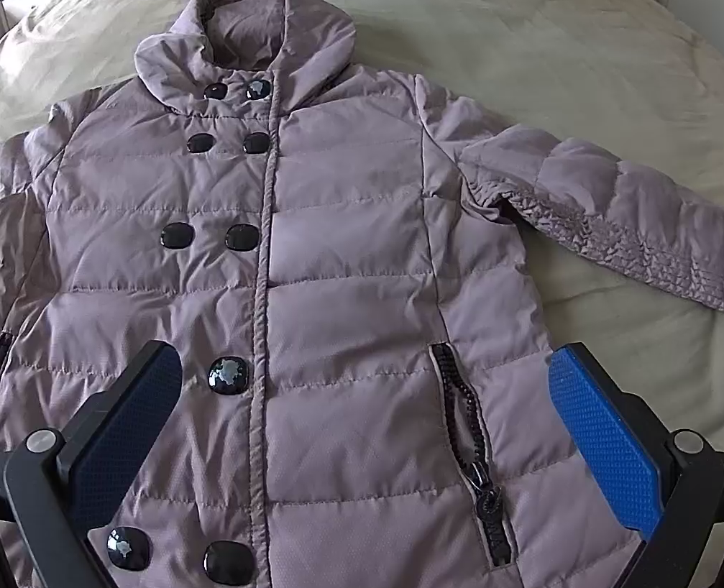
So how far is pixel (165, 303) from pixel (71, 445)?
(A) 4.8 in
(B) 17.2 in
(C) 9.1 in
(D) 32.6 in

C

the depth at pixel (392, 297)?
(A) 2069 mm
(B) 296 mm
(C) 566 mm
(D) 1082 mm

B

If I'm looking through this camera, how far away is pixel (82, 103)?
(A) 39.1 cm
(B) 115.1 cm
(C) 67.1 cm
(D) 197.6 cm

A

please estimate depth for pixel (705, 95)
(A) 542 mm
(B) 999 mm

A

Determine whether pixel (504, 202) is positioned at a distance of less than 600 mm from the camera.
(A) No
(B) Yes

B

